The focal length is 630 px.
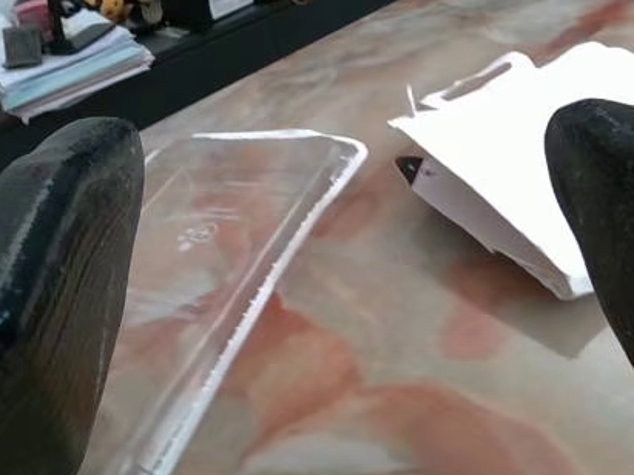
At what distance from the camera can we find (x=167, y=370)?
0.705 feet

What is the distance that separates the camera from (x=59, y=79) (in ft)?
2.84

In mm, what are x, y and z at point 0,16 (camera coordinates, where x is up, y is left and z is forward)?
(407, 585, 1074)

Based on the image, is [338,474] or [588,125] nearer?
[588,125]

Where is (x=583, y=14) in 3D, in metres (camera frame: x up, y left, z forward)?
(0.127, -0.151, 0.349)

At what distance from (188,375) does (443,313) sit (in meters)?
0.09

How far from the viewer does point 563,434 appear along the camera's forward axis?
0.16 metres

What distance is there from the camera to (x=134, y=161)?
92 mm

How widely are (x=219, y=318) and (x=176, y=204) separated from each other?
0.09 metres

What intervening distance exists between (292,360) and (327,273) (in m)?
0.04

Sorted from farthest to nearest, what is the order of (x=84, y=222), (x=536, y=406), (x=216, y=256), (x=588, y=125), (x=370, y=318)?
1. (x=216, y=256)
2. (x=370, y=318)
3. (x=536, y=406)
4. (x=588, y=125)
5. (x=84, y=222)

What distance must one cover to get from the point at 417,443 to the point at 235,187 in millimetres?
163

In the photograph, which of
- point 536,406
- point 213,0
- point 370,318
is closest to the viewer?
point 536,406

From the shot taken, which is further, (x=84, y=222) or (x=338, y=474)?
(x=338, y=474)

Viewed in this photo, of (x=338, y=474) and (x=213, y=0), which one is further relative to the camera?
(x=213, y=0)

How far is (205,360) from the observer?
21.4 centimetres

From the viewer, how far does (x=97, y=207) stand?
2.84 inches

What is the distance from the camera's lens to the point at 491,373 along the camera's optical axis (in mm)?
184

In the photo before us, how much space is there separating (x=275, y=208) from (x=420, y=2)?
0.24m

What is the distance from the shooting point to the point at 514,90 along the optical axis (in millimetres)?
250

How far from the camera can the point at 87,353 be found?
0.231 feet

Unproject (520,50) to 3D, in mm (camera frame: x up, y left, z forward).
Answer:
(102, -110, 335)

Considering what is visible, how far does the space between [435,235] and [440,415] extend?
7.6cm
